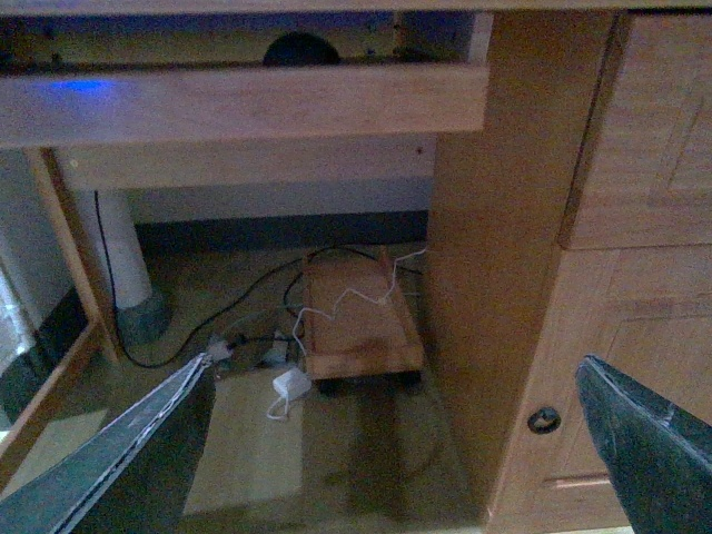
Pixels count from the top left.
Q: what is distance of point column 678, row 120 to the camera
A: 37.0 centimeters
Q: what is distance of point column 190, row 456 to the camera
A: 8.9 centimeters
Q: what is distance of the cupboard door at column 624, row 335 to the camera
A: 49.4 centimeters
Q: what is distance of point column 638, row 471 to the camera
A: 8.2 centimeters
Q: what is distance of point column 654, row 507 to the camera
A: 7.9 centimeters
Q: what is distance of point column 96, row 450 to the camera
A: 7.0 centimeters
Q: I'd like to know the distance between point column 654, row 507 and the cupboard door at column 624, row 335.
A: 48.5 centimeters
